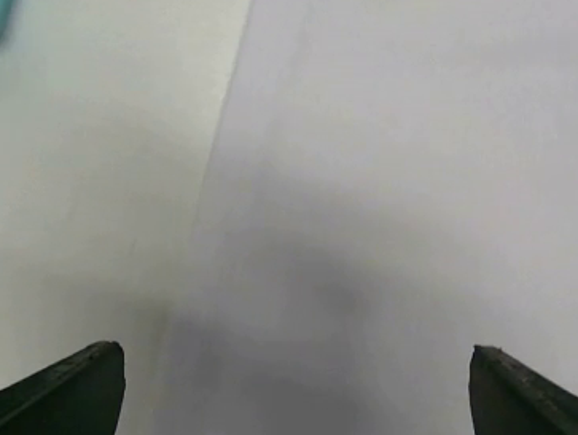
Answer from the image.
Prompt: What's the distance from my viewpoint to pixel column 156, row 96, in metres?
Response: 0.23

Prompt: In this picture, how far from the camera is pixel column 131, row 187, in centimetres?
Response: 23

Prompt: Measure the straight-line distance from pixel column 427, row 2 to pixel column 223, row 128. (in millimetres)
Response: 82

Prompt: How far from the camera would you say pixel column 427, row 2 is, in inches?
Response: 9

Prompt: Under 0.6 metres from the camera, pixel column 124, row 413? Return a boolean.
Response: true

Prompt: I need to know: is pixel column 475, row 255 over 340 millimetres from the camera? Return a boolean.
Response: false

